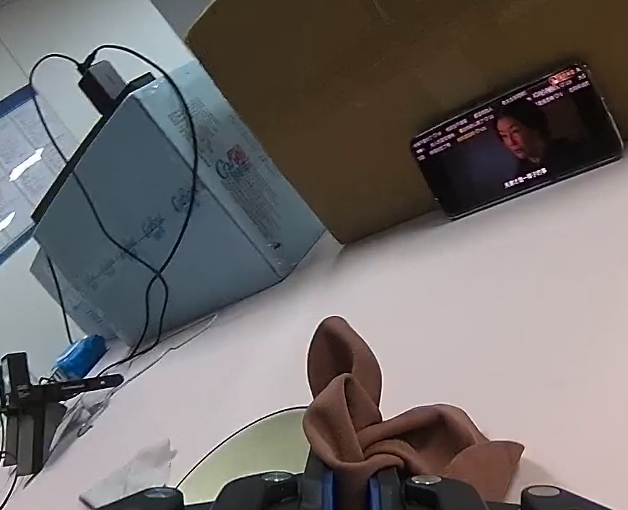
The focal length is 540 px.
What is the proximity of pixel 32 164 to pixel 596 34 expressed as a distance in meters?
3.130

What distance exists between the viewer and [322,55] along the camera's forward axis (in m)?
0.449

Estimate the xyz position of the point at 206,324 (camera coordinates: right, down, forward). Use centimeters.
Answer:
(-14.2, 8.9, 70.0)

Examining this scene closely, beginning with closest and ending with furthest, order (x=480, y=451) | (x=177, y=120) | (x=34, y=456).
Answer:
(x=480, y=451) → (x=177, y=120) → (x=34, y=456)

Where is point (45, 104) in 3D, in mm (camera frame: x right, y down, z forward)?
(-1656, -970, 2967)

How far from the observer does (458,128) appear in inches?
16.04

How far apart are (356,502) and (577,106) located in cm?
33.4

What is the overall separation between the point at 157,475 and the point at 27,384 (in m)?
0.436

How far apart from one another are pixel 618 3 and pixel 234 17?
331 mm

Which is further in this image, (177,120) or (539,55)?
(177,120)

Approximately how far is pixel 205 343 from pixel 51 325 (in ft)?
7.900

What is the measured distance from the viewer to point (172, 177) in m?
0.605

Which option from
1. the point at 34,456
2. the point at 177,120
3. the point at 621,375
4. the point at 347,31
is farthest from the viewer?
the point at 34,456

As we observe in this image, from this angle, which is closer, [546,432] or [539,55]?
[546,432]

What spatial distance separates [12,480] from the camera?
760mm

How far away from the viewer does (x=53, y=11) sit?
3130 millimetres

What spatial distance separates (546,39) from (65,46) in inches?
140.63

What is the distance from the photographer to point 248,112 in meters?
0.530

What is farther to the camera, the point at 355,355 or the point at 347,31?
the point at 347,31

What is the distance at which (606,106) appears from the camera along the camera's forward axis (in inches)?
13.13

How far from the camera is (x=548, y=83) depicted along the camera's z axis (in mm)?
349

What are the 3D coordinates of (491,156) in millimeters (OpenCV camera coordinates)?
(136, -79, 400)

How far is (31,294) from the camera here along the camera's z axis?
2.621 metres
